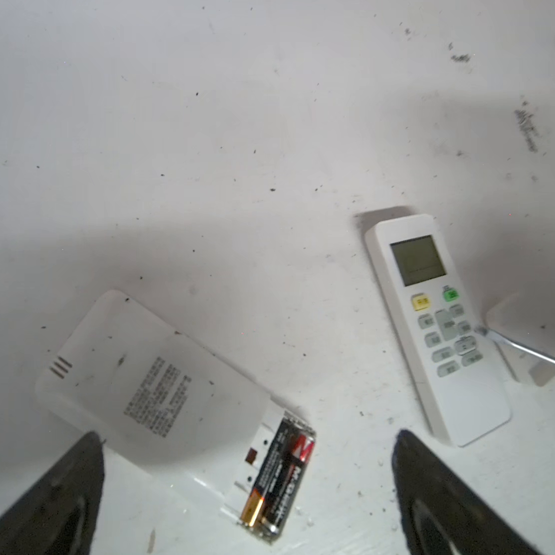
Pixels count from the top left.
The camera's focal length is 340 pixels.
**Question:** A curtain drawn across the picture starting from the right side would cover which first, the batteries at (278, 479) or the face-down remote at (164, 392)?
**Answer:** the batteries

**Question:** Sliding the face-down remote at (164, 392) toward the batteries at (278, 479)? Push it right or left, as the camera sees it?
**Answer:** right

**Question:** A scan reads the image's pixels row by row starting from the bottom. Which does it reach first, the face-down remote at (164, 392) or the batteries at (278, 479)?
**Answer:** the batteries

